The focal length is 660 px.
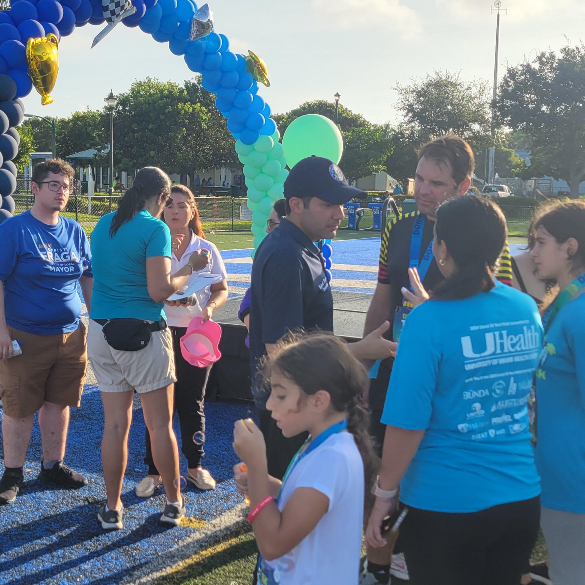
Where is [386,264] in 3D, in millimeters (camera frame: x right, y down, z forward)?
(432, -131, 3061)

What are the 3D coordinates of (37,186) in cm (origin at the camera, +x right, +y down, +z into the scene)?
(-155, -65, 398)

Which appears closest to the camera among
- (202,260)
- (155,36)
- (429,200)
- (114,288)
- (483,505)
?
(483,505)

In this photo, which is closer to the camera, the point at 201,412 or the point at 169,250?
the point at 169,250

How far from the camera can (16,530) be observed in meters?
3.56

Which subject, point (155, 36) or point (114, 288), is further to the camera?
point (155, 36)

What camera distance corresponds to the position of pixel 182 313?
4213 millimetres

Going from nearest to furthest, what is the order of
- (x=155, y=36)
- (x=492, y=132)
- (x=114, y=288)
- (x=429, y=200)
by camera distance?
1. (x=429, y=200)
2. (x=114, y=288)
3. (x=155, y=36)
4. (x=492, y=132)

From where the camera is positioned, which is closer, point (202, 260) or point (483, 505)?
point (483, 505)

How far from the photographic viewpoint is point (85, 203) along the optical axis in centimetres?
2912

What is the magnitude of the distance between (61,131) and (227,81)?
70.4 meters

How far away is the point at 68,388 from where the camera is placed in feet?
13.9

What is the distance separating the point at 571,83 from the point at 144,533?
152 feet

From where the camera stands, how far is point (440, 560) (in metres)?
1.78

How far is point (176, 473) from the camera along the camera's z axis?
367 centimetres

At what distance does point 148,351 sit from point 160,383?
0.20 meters

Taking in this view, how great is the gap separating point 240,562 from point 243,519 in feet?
1.41

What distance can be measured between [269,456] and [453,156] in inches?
57.2

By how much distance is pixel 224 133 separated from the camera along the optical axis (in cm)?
4974

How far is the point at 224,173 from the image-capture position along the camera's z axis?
74616 mm

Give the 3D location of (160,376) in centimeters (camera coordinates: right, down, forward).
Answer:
(-71, 45, 351)

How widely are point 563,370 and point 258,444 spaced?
1.09 metres

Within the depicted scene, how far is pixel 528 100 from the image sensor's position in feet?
148
